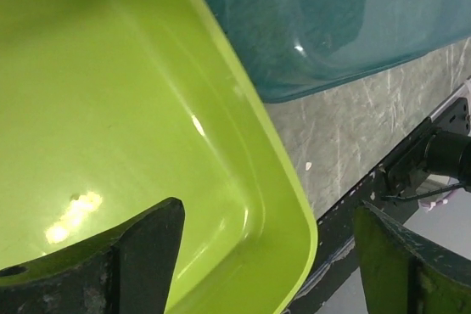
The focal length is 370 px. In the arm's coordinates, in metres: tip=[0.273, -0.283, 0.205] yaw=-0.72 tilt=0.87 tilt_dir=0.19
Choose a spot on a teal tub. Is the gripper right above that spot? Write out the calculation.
Teal tub: at (347, 17)
Where the gripper would land: (137, 138)
Gap right in the picture ≈ 0.145 m
Gap up in the picture ≈ 0.098 m
Picture right, in the arm's axes = (cos(yaw), sin(yaw)) = (cos(-0.72), sin(-0.72)) = (0.752, -0.659)
Picture up, in the arm's axes = (-sin(yaw), cos(yaw)) = (0.659, 0.752)
Move = gap right · picture right + gap up · picture up = 0.145 · (0.752, -0.659) + 0.098 · (0.659, 0.752) = (0.174, -0.022) m
Target = tip + move = (0.273, -0.283) + (0.174, -0.022) = (0.447, -0.305) m
Distance to move = √(0.174² + (-0.022)²) = 0.175 m
Lined up (within 0.02 m)? 0.175 ≥ 0.02, so no
